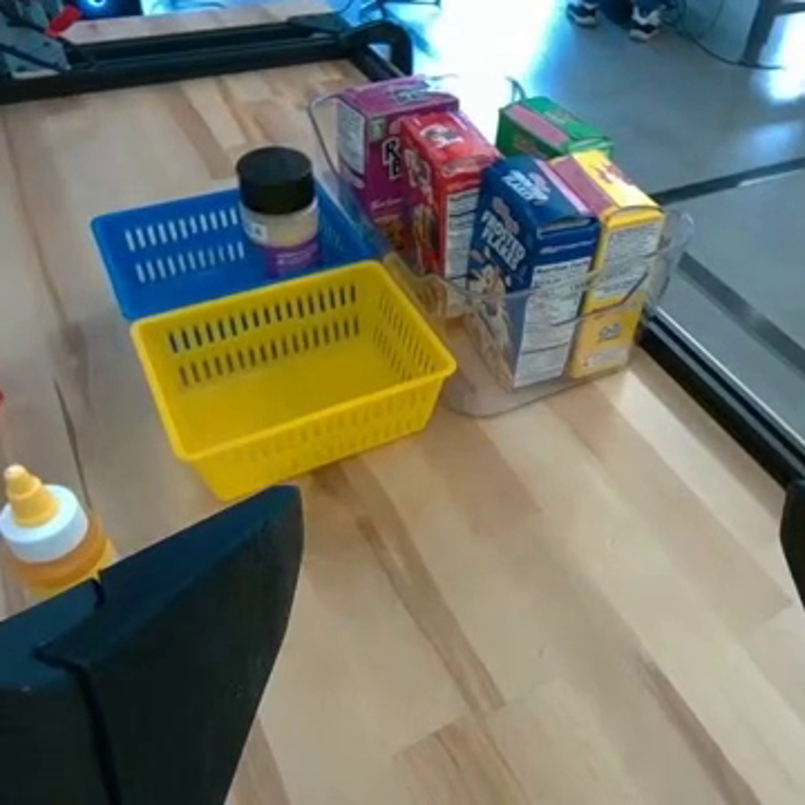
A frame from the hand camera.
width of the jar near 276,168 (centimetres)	4.2
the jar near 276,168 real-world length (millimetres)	75
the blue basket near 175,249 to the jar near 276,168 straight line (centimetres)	12.4
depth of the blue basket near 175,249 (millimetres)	501
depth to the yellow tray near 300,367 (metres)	0.468
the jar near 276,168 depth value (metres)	0.424
